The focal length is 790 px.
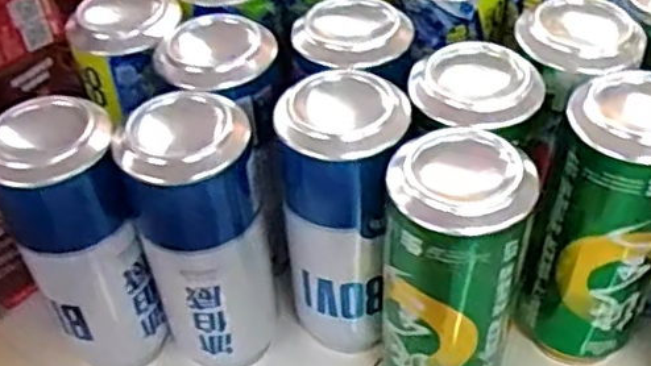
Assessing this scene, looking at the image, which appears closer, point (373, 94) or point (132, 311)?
point (373, 94)

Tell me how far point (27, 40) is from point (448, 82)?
229 millimetres

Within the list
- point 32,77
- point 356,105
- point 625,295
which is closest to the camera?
point 356,105

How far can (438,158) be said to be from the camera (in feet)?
1.137

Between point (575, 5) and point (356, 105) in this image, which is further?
point (575, 5)

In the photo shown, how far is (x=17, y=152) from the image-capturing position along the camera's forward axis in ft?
1.223

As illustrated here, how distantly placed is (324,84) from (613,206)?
15.1cm

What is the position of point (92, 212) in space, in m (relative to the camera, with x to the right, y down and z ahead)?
(-0.116, 0.015, 0.393)

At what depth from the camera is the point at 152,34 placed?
0.441 m

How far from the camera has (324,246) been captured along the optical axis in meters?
0.428

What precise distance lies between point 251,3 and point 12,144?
0.168m

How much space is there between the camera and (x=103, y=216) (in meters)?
0.397

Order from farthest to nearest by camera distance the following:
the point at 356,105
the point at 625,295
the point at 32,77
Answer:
the point at 32,77
the point at 625,295
the point at 356,105

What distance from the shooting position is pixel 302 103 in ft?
1.234

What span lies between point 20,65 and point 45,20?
2.9cm

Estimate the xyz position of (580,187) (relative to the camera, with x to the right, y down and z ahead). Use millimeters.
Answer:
(123, 3, 387)

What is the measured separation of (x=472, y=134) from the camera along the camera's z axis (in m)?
0.341

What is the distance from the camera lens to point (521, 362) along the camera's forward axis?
0.449 m

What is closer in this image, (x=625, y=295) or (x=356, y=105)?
(x=356, y=105)

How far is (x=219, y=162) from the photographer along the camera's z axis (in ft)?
1.200

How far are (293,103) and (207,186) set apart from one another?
57 mm

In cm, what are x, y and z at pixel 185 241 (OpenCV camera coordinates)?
(-7.2, 3.0, 40.0)

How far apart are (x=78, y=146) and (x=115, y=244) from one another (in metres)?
0.058
